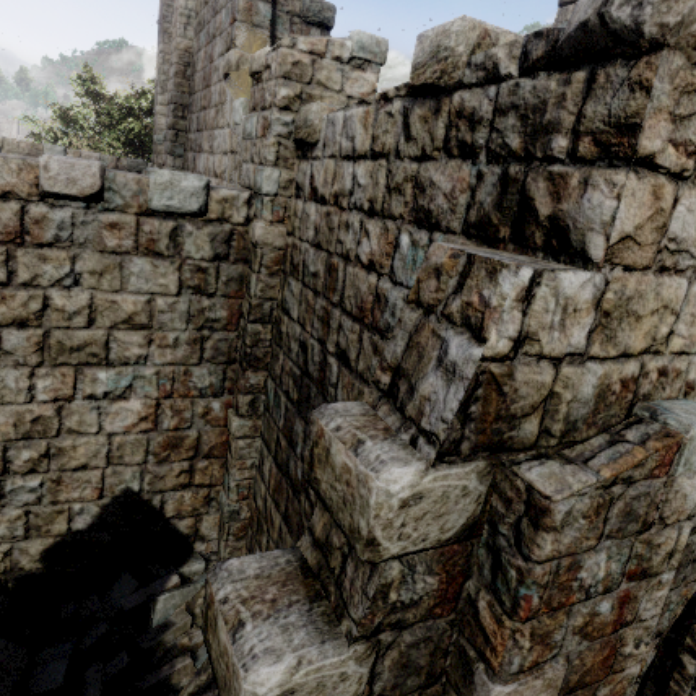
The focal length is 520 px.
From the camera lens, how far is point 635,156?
2291 millimetres

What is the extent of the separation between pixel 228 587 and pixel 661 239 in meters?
2.84

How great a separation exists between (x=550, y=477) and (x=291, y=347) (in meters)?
4.20

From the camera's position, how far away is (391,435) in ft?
8.67

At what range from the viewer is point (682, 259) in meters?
2.70

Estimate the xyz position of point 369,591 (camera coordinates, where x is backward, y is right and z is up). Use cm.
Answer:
(-253, 10, -114)

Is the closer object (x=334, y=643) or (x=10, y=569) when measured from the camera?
(x=334, y=643)

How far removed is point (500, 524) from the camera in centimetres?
260

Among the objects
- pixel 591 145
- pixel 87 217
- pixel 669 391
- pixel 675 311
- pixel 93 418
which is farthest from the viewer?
pixel 93 418

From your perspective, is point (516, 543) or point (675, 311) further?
point (675, 311)

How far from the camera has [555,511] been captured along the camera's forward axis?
2.35 meters

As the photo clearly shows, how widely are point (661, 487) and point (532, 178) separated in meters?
1.75

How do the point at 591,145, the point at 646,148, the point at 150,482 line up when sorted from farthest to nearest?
the point at 150,482
the point at 591,145
the point at 646,148

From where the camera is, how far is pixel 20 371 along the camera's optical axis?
6.11 meters

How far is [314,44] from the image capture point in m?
5.89

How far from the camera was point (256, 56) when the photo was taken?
260 inches

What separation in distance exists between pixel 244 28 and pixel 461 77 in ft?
25.0

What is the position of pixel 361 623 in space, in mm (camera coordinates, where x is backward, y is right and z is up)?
(-2535, 66, -1291)

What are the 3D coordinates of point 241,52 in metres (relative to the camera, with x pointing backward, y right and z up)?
(-9.18, -1.94, 5.39)

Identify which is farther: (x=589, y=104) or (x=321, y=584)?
(x=321, y=584)

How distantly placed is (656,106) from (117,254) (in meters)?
5.63

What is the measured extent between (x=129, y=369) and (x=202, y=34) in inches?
377

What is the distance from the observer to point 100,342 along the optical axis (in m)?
6.37
